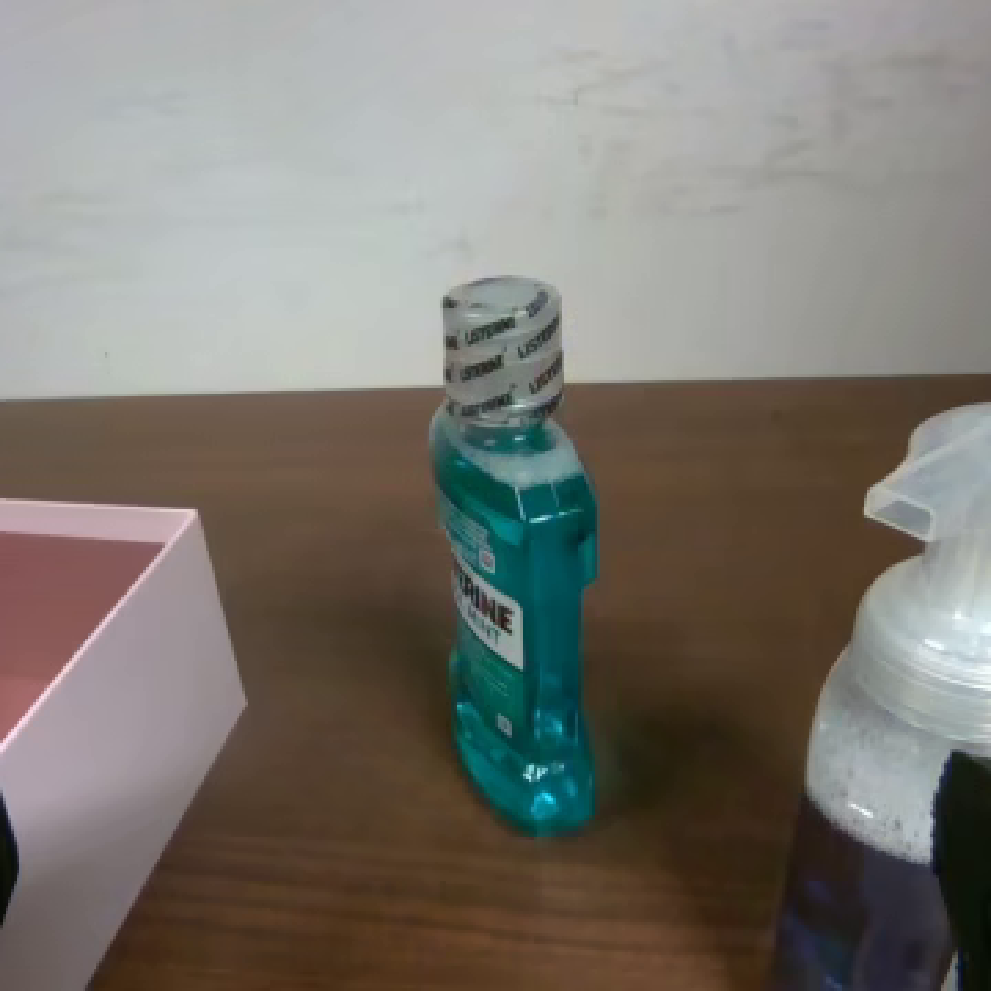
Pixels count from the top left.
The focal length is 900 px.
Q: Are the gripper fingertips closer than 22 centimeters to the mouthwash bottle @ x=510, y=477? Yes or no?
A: yes
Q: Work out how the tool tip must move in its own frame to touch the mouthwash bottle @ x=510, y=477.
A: right 1.8 centimeters / down 2.4 centimeters / forward 14.7 centimeters
